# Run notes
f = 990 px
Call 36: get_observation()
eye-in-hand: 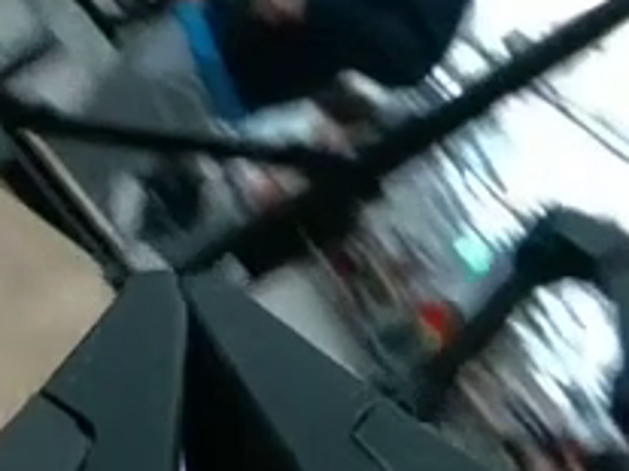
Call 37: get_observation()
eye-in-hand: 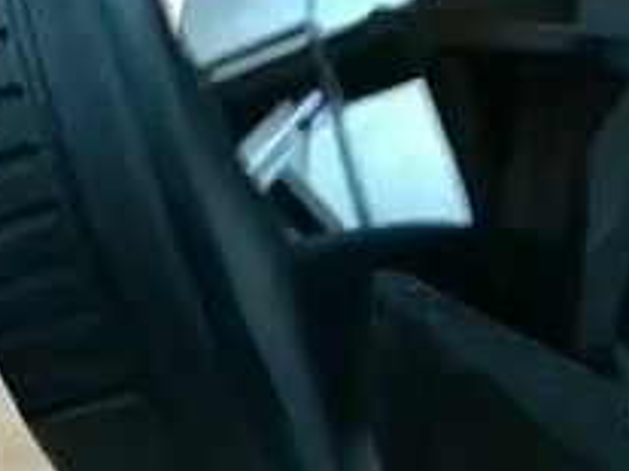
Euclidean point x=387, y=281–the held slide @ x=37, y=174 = 39 mm
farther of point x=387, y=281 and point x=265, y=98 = point x=265, y=98
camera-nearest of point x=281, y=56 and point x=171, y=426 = point x=171, y=426
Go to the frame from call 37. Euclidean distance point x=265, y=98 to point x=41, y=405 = 489 mm
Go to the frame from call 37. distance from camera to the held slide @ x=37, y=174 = 89 mm
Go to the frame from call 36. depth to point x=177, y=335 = 87 mm
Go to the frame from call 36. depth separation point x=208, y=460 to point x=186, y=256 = 751 mm
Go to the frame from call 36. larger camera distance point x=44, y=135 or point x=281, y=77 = point x=281, y=77
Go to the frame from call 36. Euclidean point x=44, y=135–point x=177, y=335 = 759 mm
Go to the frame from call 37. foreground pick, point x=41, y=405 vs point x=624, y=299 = point x=41, y=405
